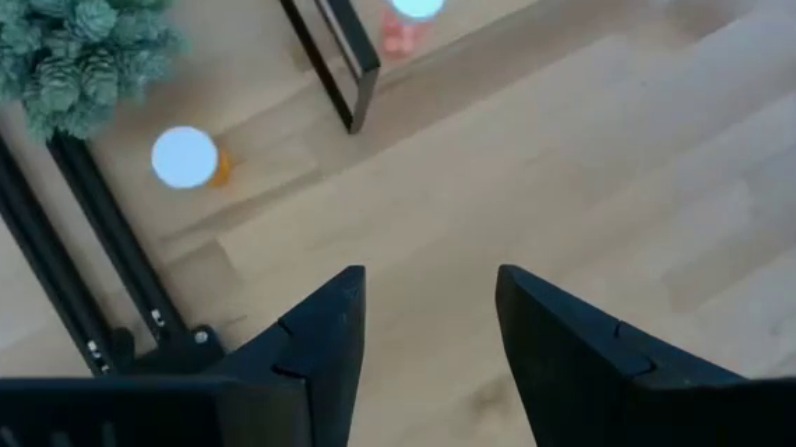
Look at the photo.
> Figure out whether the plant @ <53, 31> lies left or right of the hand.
Left
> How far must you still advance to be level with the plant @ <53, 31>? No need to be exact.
7 in
